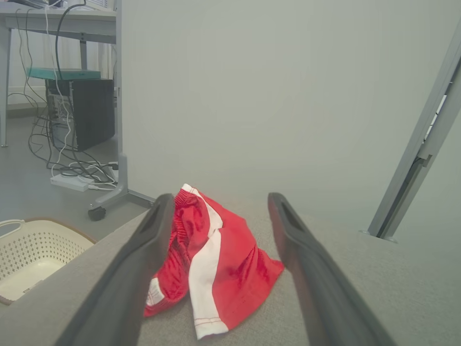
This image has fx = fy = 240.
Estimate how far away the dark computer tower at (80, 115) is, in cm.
154.8
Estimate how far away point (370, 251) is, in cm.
38.8
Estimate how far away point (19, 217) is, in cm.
91.6
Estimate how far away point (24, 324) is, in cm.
22.3
